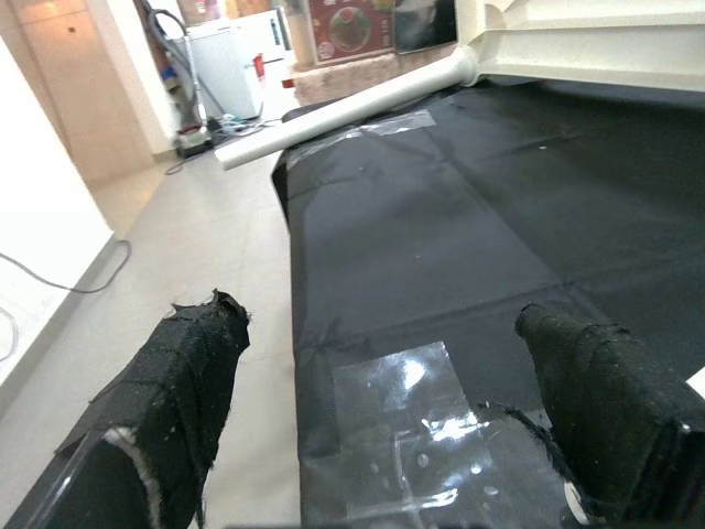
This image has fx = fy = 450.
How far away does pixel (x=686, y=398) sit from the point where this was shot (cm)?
6.3 centimeters
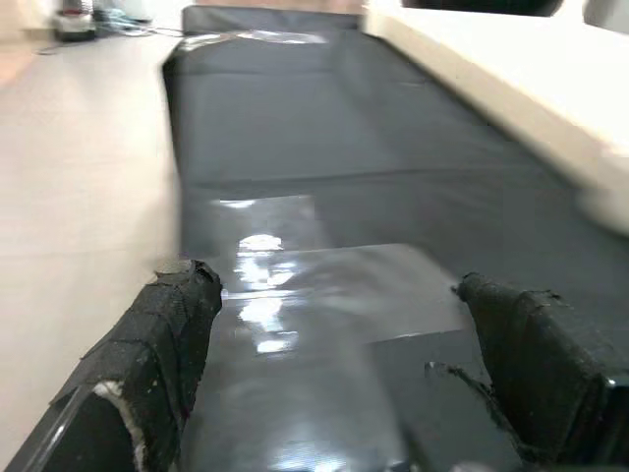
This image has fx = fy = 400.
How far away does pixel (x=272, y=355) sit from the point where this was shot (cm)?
13.9 centimeters
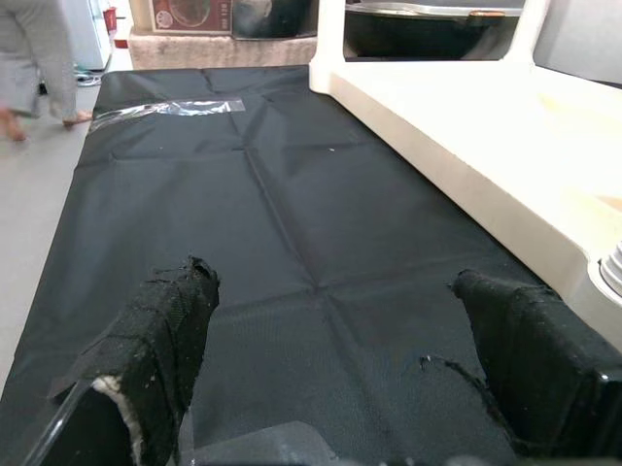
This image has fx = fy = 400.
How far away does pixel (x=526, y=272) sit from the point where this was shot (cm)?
24.6 centimeters
